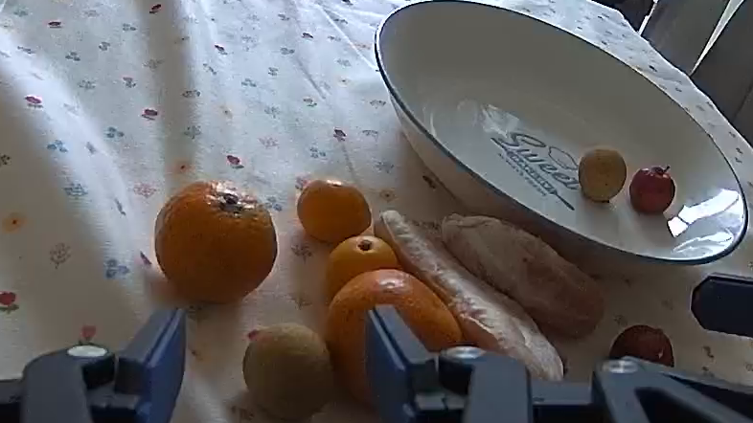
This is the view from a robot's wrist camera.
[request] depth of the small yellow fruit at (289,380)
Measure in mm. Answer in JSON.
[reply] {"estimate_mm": 192}
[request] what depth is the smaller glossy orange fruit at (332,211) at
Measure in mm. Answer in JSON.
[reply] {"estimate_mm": 258}
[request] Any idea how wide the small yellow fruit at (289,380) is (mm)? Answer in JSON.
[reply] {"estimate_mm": 25}
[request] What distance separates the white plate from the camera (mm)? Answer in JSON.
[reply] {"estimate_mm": 385}
